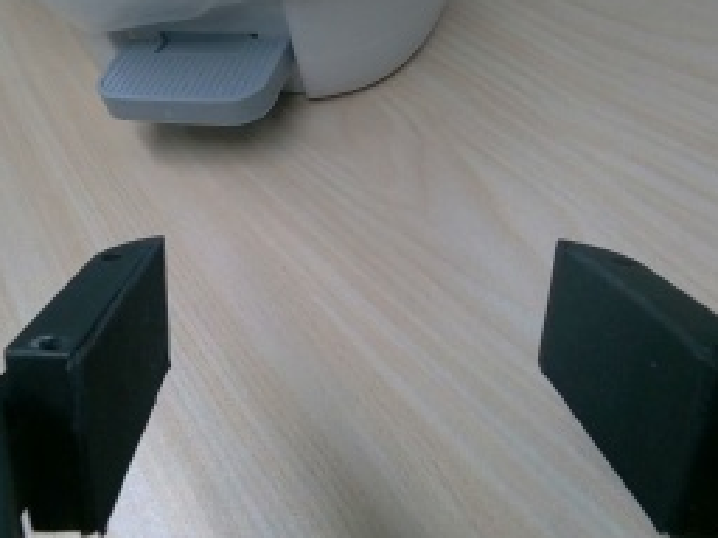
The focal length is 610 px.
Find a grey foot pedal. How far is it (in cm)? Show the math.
Pixel: (186, 79)
Edge pixels: (102, 79), (287, 79)
Apparent size = 287 - 102 = 185 px
Actual size: about 6.7 cm
Distance from the camera = focal length * actual size / apparent size = 610 * 6.7 / 185 = 22.1 cm
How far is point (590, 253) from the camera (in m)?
0.09
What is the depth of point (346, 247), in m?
0.19
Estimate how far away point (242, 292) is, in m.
0.19
